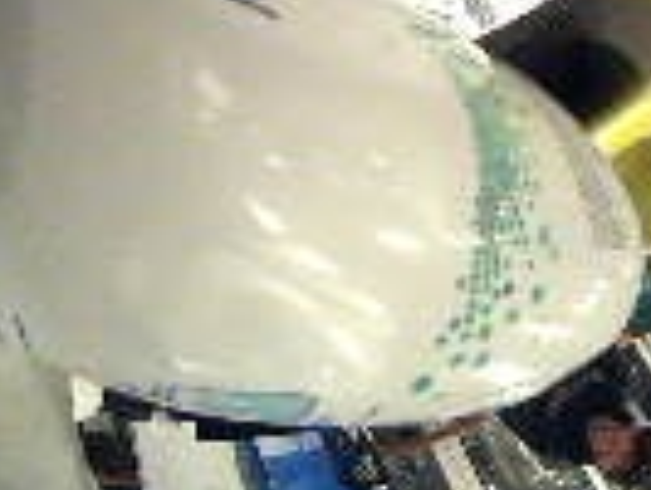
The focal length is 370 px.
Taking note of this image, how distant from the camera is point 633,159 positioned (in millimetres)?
1174

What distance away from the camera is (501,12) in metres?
0.29

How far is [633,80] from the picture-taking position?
903 millimetres

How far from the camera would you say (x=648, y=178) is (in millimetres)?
1135

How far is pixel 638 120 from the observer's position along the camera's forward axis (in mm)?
1001

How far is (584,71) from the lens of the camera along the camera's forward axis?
1.09 metres

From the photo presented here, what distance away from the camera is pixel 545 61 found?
46.18 inches

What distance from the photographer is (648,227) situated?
1.17 m

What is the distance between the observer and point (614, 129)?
1046 millimetres
